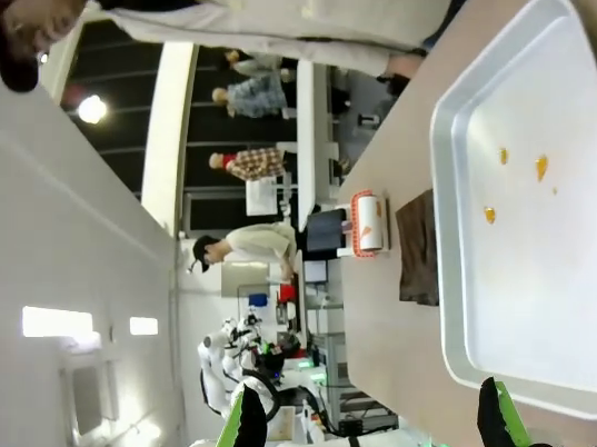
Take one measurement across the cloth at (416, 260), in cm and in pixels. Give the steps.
Real size ≈ 16.8 cm
Edge pixels: (414, 197), (419, 304)
Apparent size = √((419 − 414)² + (304 − 197)²) = 107 px
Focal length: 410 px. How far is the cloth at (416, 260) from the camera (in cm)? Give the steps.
Distance = focal length × real size ÷ apparent size = 410 × 16.8 ÷ 107 = 64.4 cm
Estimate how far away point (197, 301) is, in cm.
549.0
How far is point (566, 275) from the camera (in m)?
0.318
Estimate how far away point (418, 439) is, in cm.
99.0
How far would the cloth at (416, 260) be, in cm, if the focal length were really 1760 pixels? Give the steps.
Distance = focal length × real size ÷ apparent size = 1760 × 16.8 ÷ 107 = 276.3 cm
